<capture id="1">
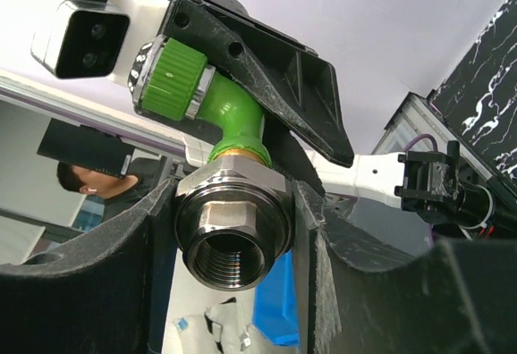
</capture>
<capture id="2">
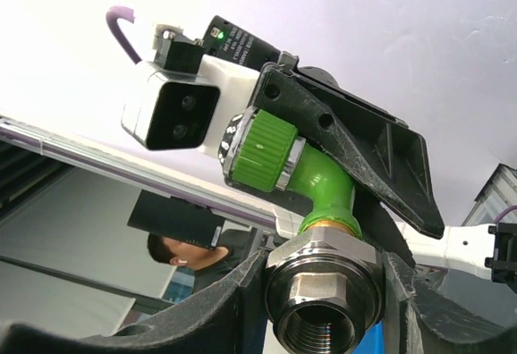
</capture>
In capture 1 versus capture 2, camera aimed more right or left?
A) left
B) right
B)
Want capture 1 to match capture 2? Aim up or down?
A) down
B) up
B)
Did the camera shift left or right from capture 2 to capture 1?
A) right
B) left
A)
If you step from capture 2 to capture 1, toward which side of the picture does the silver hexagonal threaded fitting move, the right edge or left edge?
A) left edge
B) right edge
A)
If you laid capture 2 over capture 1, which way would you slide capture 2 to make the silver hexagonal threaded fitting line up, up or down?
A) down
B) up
B)
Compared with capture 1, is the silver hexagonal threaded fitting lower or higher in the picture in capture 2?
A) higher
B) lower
B)
